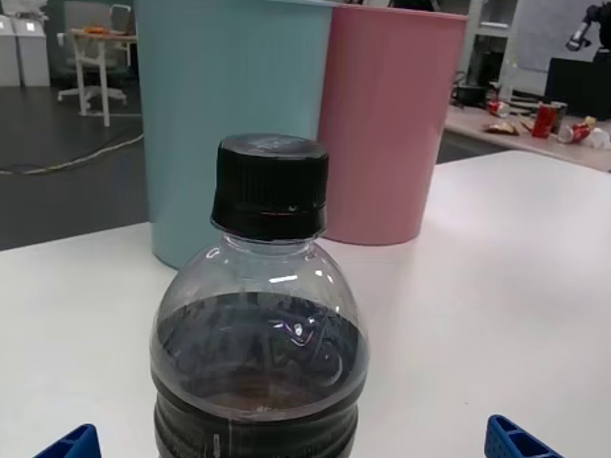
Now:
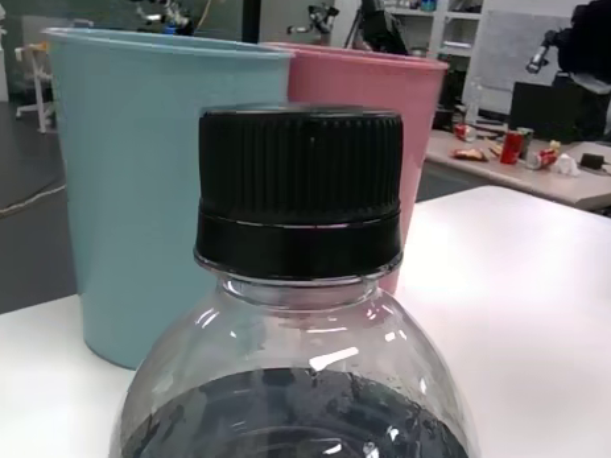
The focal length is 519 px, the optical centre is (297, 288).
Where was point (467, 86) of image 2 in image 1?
[504, 65]
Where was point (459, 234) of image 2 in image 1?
[484, 189]
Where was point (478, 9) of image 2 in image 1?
out of view
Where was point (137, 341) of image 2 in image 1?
[200, 250]
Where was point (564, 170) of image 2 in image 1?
[596, 144]
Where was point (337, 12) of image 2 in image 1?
out of view
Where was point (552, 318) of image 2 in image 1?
[564, 254]
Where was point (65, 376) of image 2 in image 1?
[140, 279]
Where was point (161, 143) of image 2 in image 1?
[227, 76]
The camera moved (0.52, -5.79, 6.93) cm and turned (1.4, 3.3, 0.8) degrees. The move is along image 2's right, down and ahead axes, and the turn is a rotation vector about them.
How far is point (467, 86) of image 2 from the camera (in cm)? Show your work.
Match in image 1: (504, 65)
Lens distortion: small
With the camera's turn undone = (504, 65) rotated by (-1.4, -3.3, -0.8) degrees = (465, 82)
Parallax in y = 82 - 86 = -4 px, too small to triangulate
Estimated depth ≈ 622.7 cm
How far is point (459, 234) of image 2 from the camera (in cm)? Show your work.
Match in image 1: (484, 189)
Lens distortion: small
With the camera's turn undone = (484, 189) rotated by (-1.4, -3.3, -0.8) degrees = (449, 201)
Parallax in y = 201 - 234 = -33 px
Pixels from centre = 201 - 288 = -87 px
Depth = (focal length × move down - pixels from centre × move ahead) / parallax = (519 × (-5.79) - (-87) × 6.93) / (-33) = (-3005.01 - (-602.91)) / (-33) = -2402.1 / (-33) = 72.8 cm
